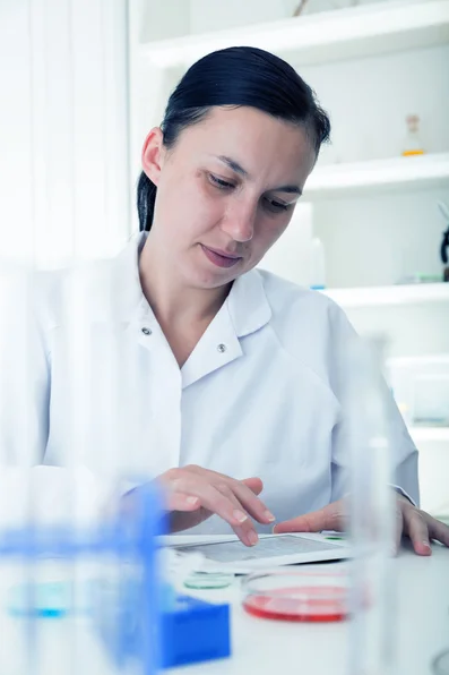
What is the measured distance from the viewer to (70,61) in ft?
1.54

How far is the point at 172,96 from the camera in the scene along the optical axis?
1.14 meters

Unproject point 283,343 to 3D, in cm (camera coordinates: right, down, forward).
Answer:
(9, 1, 119)

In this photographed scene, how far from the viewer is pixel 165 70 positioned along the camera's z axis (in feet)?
8.50

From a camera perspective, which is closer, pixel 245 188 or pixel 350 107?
pixel 245 188

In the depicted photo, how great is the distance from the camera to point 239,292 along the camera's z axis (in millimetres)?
1199

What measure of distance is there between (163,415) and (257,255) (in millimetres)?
248

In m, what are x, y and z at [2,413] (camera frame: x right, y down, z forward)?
(-0.09, 0.03, 0.32)

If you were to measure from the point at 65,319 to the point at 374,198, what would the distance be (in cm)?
221

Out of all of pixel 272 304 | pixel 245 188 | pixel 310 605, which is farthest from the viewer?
pixel 272 304

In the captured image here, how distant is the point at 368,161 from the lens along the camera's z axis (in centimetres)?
229

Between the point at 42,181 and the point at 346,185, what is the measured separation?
1950 mm

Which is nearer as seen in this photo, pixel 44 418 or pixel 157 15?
pixel 44 418

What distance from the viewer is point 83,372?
0.29m

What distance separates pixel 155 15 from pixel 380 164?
928 mm

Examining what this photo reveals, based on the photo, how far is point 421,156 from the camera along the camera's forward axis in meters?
2.18

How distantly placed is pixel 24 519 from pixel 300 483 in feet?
2.79

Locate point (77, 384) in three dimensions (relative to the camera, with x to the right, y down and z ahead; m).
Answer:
(-0.06, 0.02, 0.30)

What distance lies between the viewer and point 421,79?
2.37 m

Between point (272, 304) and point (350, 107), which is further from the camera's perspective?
point (350, 107)

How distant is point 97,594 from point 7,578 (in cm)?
3

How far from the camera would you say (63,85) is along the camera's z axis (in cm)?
48

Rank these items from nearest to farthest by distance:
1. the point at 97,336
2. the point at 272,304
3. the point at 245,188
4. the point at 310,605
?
1. the point at 97,336
2. the point at 310,605
3. the point at 245,188
4. the point at 272,304
